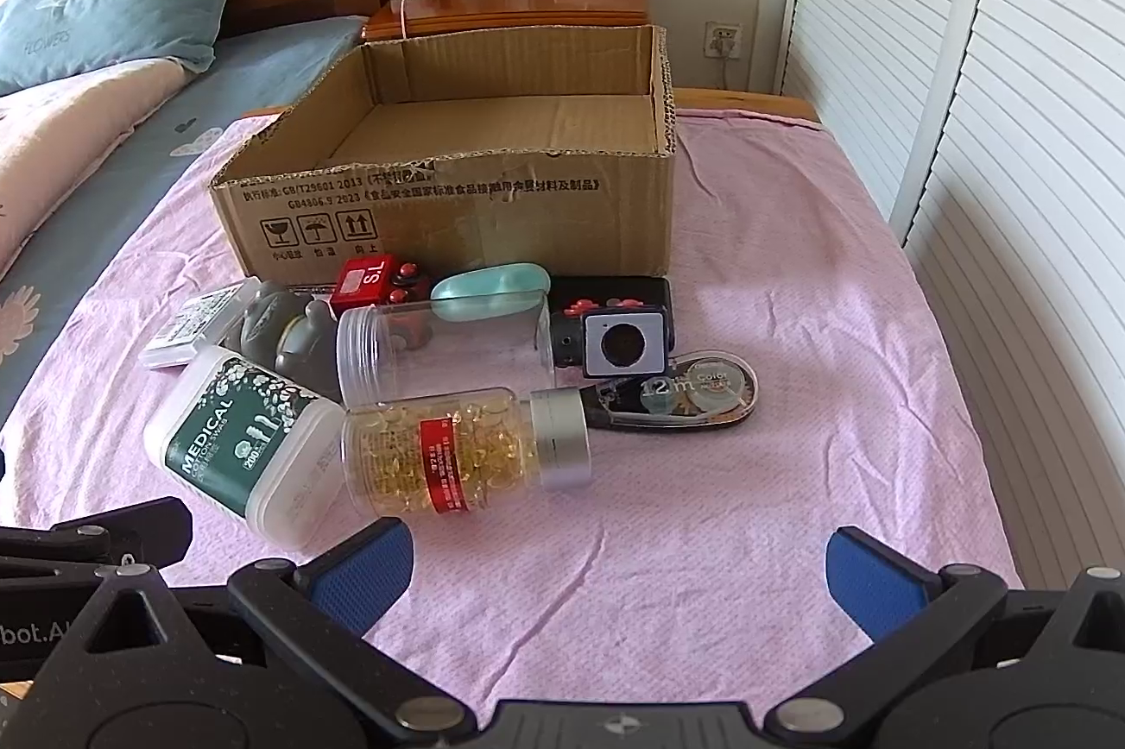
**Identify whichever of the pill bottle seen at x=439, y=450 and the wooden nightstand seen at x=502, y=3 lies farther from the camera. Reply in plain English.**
Checking the pill bottle seen at x=439, y=450 against the wooden nightstand seen at x=502, y=3, the farther from the camera turns out to be the wooden nightstand.

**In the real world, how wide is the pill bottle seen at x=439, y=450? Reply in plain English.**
The pill bottle seen at x=439, y=450 has a width of 4.4 centimetres.

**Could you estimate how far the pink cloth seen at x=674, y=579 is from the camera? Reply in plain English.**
The pink cloth seen at x=674, y=579 sits 23.4 centimetres from the camera.

